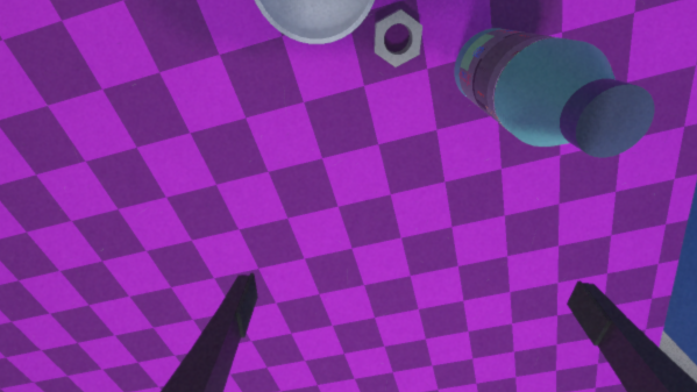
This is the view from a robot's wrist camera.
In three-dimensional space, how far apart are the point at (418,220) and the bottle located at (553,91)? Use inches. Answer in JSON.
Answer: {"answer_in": 7.7}
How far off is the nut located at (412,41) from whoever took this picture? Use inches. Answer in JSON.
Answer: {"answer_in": 9.8}
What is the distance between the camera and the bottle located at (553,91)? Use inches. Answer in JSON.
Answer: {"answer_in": 6.2}
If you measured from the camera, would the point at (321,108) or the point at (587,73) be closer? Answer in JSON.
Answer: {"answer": "point at (587,73)"}
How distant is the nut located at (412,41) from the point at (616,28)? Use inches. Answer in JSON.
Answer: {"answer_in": 6.0}
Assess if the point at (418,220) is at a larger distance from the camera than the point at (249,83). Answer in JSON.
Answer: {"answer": true}
